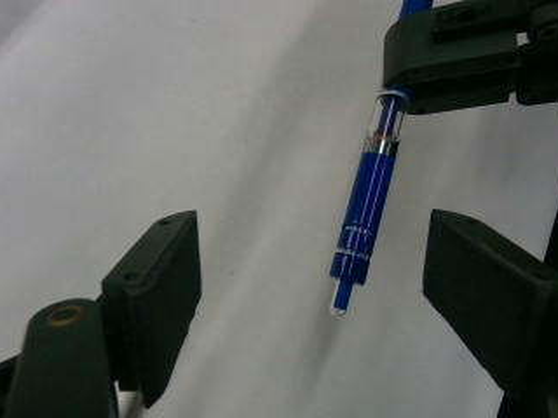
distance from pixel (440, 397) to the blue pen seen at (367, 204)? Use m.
Around 0.115 m.

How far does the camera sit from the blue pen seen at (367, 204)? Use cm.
Around 12.5 cm.

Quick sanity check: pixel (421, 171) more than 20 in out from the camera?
No.

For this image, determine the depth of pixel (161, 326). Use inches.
Around 2.9 in.

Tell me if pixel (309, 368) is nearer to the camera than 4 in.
No.

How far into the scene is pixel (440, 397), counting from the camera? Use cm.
Around 17.7 cm.

